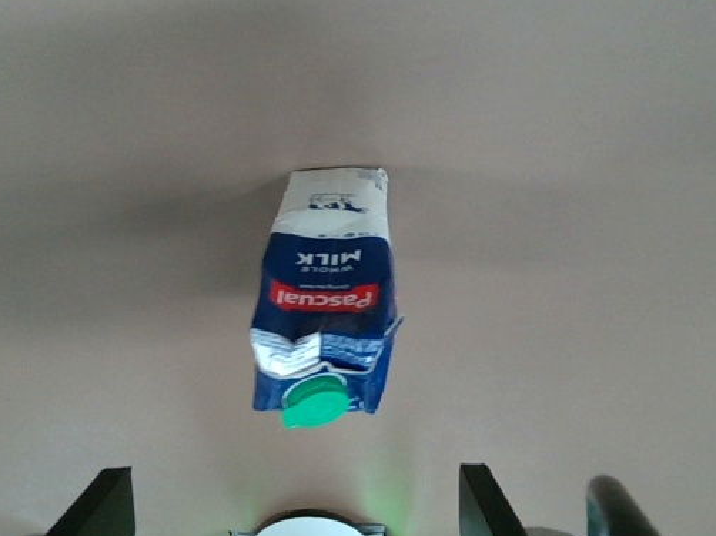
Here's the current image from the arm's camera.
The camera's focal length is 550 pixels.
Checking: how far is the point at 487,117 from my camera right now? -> About 40.4 cm.
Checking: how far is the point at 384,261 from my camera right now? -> About 30.4 cm.
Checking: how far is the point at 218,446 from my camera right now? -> About 57.8 cm.
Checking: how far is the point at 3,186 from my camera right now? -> About 41.7 cm.
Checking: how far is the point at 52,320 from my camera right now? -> About 48.5 cm.
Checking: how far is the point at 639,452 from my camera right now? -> About 60.0 cm.
